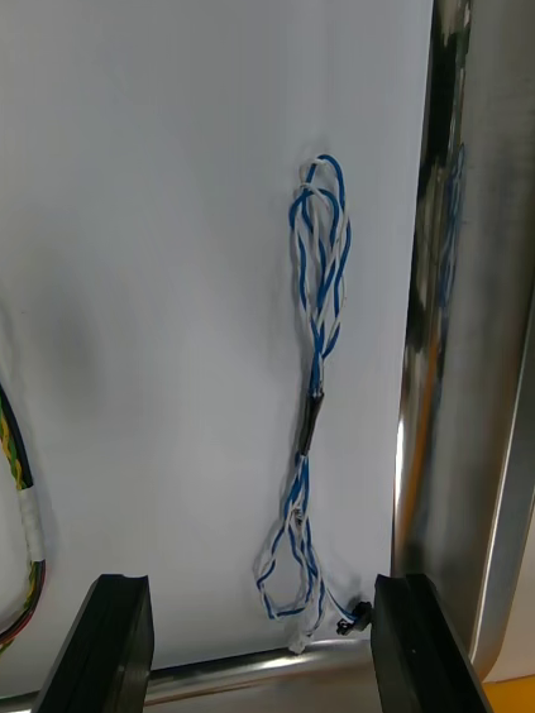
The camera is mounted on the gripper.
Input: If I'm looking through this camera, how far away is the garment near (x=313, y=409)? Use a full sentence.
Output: I can't find the garment in this picture.
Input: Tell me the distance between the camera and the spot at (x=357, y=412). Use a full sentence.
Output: The distance between the lens and the spot at (x=357, y=412) is 14.5cm.
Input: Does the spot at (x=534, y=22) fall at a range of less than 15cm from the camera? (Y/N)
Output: Y
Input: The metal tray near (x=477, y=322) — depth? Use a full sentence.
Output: From the viewpoint of this photo, the metal tray near (x=477, y=322) is 12.0cm away.
